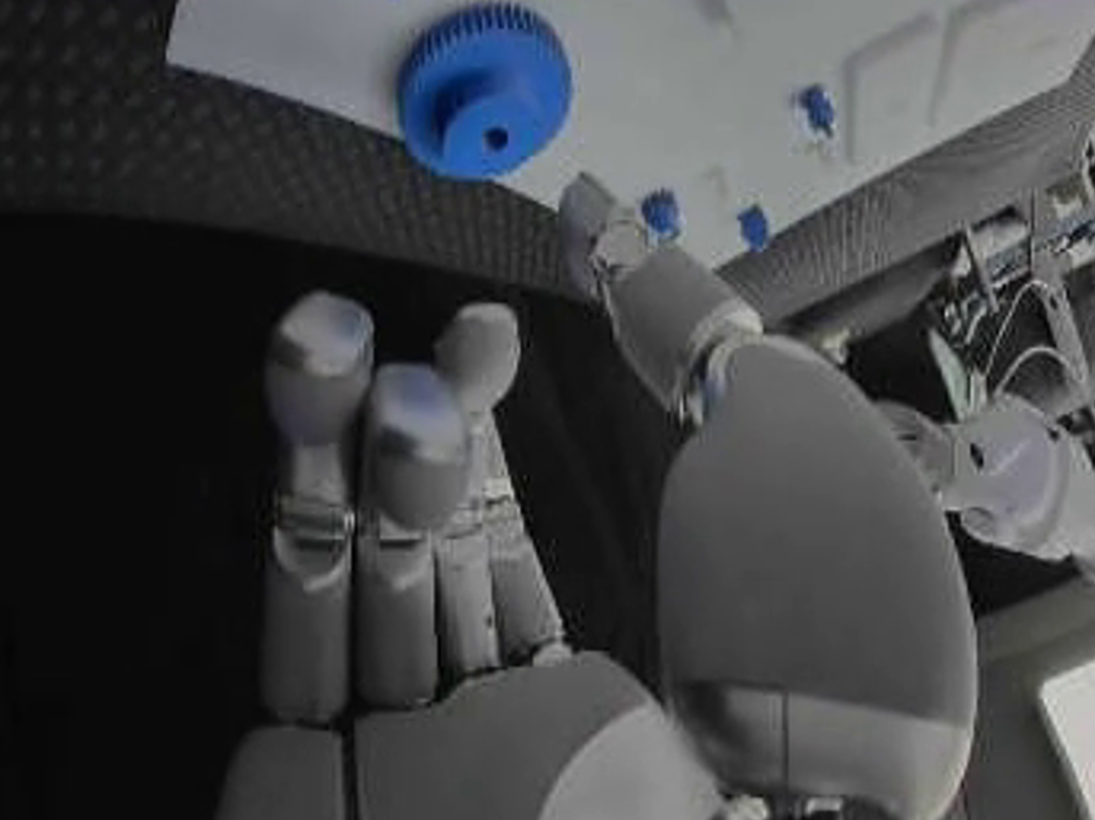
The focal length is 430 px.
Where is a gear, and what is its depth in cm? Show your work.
Pixel: (486, 87)
Opposite edges: (483, 7), (483, 180)
Size in pixels = 180 - 7 = 173 px
True size ≈ 4.9 cm
Distance = focal length * true size / size in pixels = 430 * 4.9 / 173 = 12.2 cm
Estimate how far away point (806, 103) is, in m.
0.179
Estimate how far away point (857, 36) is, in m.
0.144
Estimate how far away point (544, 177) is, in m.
0.195
